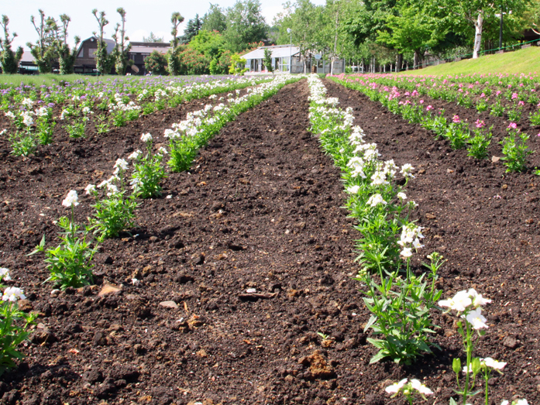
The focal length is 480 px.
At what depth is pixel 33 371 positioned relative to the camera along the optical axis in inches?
104

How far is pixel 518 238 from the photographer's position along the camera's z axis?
433 cm

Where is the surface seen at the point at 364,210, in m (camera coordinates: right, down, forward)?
(0.78, 0.06, 3.93)

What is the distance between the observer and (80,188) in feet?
20.7

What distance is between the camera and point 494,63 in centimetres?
2916

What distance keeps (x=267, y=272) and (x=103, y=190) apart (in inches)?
118

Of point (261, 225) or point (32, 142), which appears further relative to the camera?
point (32, 142)

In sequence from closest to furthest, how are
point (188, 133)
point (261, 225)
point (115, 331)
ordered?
point (115, 331), point (261, 225), point (188, 133)

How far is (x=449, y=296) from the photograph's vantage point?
3300 millimetres

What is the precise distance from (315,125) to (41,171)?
15.4 feet

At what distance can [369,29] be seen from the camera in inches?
2125

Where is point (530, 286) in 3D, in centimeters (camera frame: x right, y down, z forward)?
(193, 62, 347)

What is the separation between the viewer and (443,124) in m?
8.15

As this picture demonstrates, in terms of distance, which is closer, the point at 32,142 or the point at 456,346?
the point at 456,346

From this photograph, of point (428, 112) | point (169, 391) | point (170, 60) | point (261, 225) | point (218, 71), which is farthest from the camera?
point (218, 71)

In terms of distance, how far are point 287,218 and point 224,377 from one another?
8.54 feet

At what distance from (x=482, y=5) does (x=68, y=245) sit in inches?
1525

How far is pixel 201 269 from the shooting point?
3.96 m

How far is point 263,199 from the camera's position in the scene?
574 centimetres

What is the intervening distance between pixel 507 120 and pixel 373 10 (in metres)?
51.5

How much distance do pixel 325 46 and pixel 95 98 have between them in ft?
219

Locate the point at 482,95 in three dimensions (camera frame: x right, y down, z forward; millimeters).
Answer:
(4901, -2471, 10865)

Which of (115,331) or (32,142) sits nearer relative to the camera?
(115,331)
